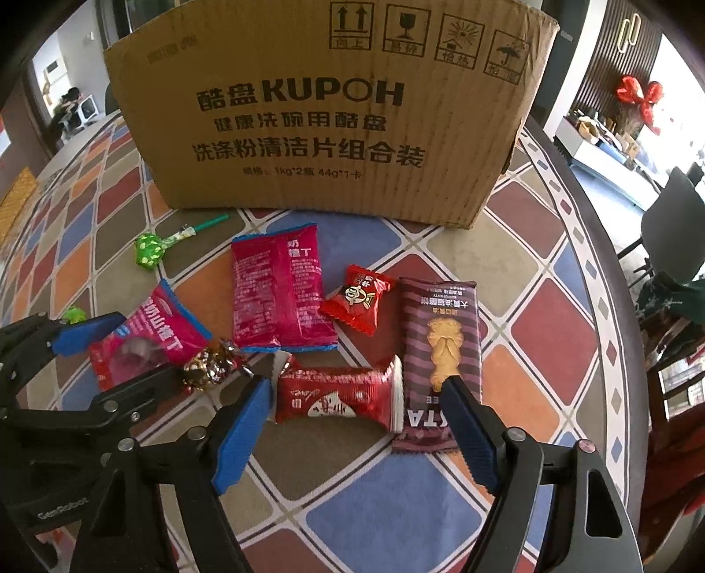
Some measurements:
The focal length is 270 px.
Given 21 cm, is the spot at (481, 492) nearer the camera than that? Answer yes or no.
yes

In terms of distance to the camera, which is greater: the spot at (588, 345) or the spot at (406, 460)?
the spot at (588, 345)

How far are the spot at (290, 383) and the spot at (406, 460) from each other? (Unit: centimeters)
6.6 cm

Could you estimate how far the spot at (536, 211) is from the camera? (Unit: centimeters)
19.3 cm

